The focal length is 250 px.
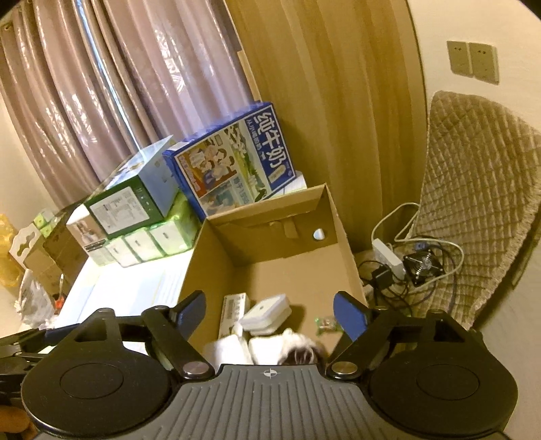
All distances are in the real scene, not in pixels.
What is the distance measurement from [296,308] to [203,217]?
0.32 metres

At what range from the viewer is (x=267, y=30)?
48.6 cm

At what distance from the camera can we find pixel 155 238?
0.57 m

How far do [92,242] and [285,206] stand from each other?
0.60 meters

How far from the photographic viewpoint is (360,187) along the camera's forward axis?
0.79 m

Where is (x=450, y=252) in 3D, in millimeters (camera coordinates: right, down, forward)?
(522, 52, 600)

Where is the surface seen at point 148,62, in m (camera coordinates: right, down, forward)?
(-0.709, -1.003, 1.101)

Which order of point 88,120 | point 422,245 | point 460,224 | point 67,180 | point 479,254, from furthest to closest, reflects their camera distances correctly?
point 67,180, point 88,120, point 422,245, point 460,224, point 479,254

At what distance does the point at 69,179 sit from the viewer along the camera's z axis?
148.5 cm

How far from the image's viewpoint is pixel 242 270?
48.6 centimetres

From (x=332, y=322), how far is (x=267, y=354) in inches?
4.41

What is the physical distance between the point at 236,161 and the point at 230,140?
54 millimetres

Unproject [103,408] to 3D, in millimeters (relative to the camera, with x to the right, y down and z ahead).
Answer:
(-35, 37, 36)

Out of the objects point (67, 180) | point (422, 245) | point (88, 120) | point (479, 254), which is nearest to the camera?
point (479, 254)

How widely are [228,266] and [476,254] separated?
1.938ft

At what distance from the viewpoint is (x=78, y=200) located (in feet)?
5.19

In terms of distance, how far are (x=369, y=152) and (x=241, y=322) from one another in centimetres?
63.1

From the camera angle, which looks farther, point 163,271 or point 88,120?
point 88,120

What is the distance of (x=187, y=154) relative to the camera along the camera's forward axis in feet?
1.61

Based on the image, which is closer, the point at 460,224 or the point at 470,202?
the point at 470,202

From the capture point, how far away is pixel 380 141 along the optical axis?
27.33 inches

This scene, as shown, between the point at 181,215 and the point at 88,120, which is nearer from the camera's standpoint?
the point at 181,215

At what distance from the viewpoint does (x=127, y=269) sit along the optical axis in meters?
0.63
